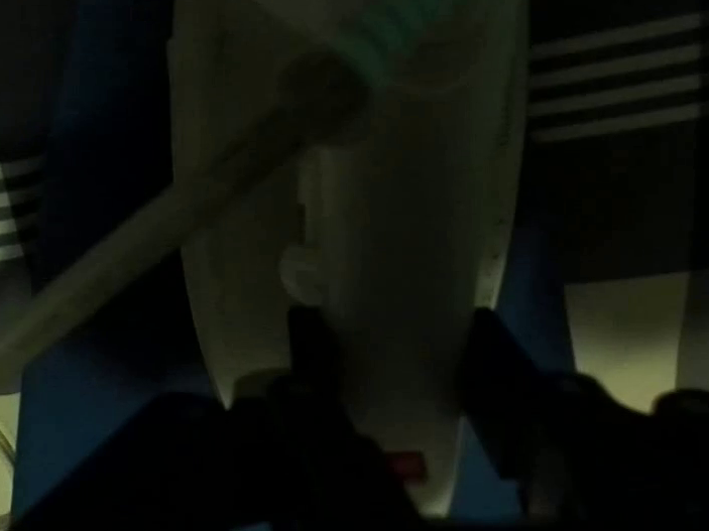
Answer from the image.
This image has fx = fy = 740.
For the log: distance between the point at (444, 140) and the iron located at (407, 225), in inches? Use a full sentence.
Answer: The distance from the point at (444, 140) to the iron located at (407, 225) is 0.7 in.
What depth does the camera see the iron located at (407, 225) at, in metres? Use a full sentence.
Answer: The estimated depth of the iron located at (407, 225) from the camera is 0.144 m.
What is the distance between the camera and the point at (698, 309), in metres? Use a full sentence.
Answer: The distance between the lens and the point at (698, 309) is 0.318 m.
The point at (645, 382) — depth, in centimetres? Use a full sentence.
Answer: Seen from the camera, the point at (645, 382) lies at a depth of 33.0 cm.
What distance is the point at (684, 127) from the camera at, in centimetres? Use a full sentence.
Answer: The camera is separated from the point at (684, 127) by 28.5 cm.
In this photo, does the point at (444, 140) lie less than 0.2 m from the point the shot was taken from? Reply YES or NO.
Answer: YES
